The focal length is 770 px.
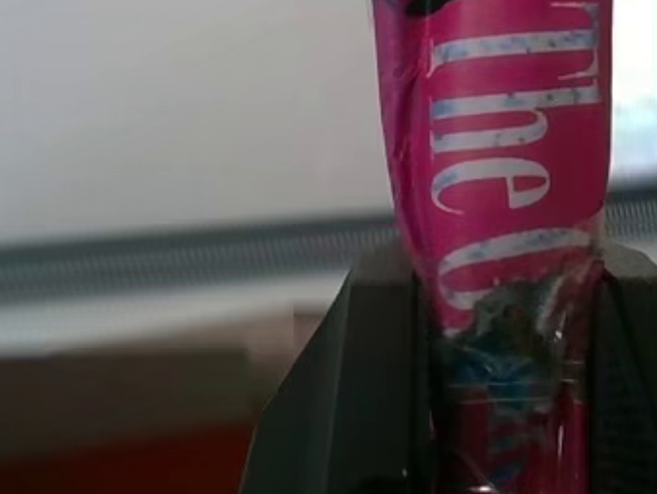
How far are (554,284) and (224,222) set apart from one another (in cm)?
59.4

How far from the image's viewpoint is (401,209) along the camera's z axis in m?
0.076

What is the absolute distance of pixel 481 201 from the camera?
2.75 inches

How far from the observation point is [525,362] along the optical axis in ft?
0.246

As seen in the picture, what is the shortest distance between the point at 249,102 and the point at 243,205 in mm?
88

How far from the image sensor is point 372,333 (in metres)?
0.074

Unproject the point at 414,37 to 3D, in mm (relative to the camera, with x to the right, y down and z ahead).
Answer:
(8, -19, 68)

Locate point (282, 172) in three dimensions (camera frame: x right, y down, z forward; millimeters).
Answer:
(-36, -62, 639)

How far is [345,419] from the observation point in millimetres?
65

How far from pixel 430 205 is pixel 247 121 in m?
0.563

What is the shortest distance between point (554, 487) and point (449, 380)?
0.64 inches

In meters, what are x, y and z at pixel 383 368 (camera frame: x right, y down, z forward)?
(0.005, 0.011, 0.069)

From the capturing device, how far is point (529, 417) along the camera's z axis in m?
0.076

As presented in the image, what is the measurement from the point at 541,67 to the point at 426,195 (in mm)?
16

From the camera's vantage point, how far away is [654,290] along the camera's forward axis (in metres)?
0.075

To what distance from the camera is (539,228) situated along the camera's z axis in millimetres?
70

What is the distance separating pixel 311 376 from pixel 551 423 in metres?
0.025

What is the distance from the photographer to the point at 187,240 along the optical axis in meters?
0.661
